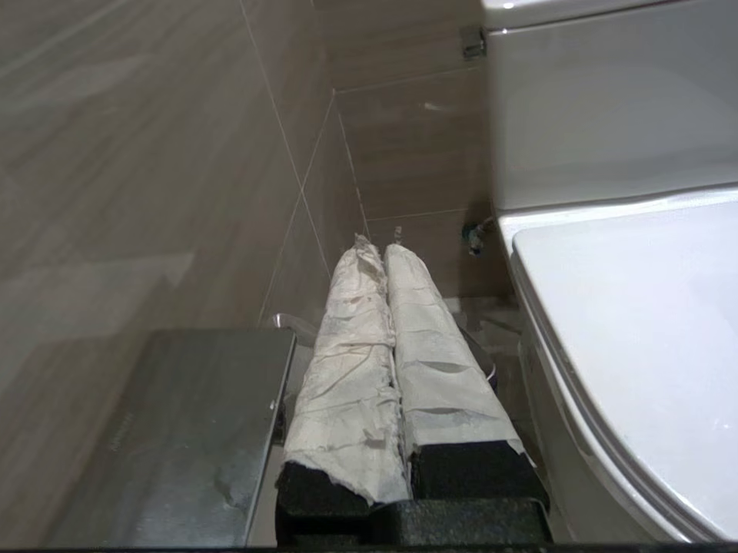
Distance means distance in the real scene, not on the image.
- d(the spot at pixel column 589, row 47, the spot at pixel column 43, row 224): 0.627 m.
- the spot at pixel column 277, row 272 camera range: 0.574 m.
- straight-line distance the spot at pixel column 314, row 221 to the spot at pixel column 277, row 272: 0.187 m.
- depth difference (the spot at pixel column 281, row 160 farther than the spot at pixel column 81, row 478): 0.354 m.
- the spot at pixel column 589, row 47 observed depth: 0.618 m.
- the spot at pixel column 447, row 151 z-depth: 1.012 m.
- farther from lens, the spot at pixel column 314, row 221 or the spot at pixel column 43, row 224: The spot at pixel column 314, row 221.
